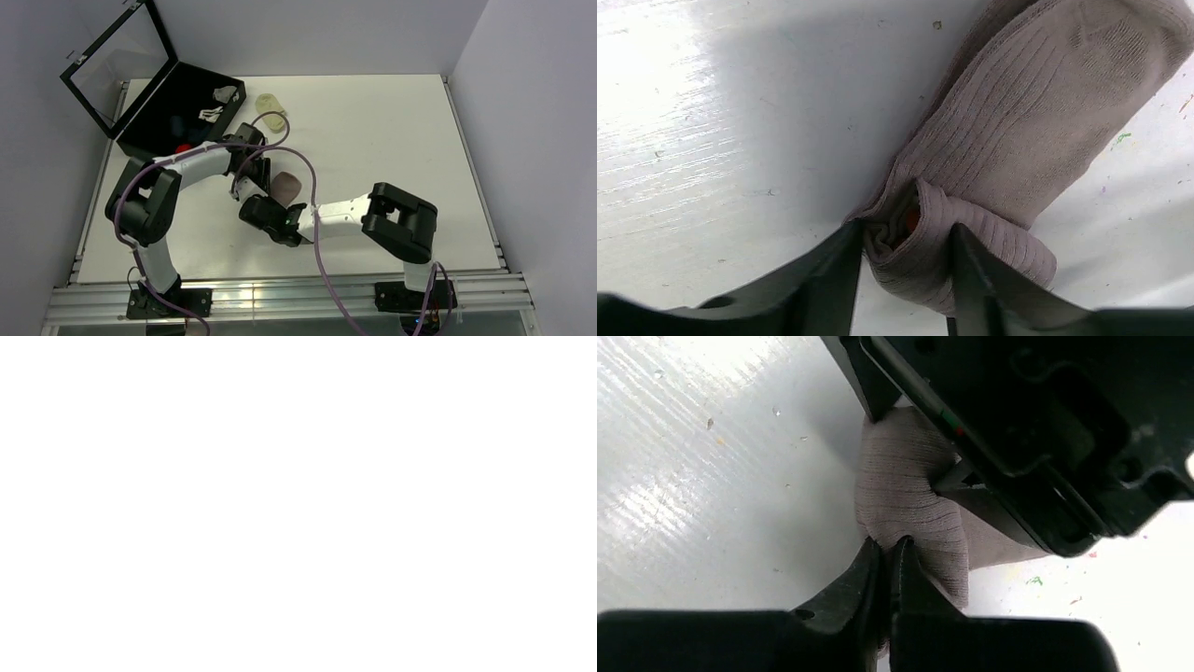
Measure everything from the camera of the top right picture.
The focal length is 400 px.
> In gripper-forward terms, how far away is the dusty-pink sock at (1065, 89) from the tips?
2.7 cm
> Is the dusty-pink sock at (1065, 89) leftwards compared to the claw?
no
